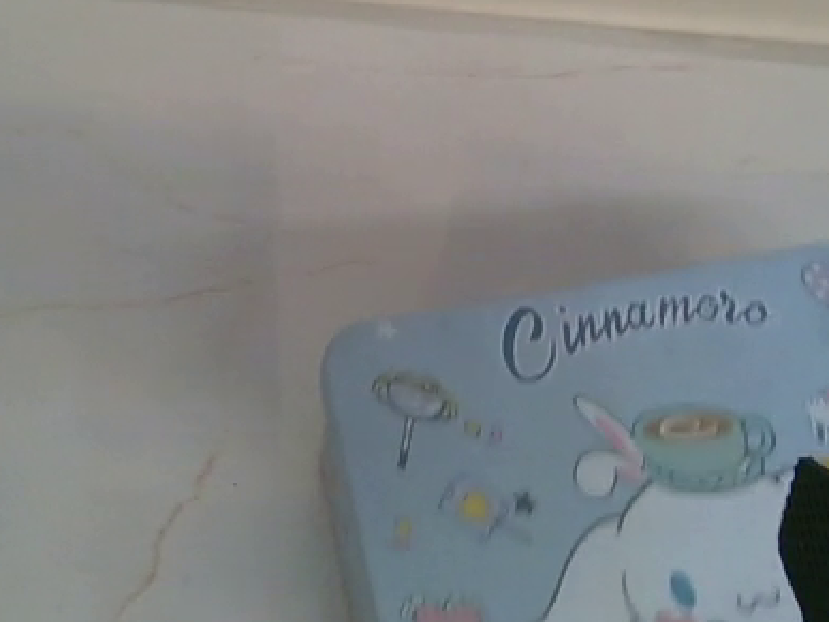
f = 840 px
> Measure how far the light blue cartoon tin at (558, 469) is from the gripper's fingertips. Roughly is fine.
Around 13 cm, I'd say.
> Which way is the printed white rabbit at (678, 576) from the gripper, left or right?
I'd say right.
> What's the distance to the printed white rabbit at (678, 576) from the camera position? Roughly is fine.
The printed white rabbit at (678, 576) sits about 20 cm away.
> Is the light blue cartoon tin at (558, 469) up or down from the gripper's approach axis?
For pointing at the light blue cartoon tin at (558, 469), the required vertical shift in the gripper's own frame is down.
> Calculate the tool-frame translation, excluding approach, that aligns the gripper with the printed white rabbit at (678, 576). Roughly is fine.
To center the printed white rabbit at (678, 576) on the tool axis, the gripper moves 8 cm right and 9 cm down.
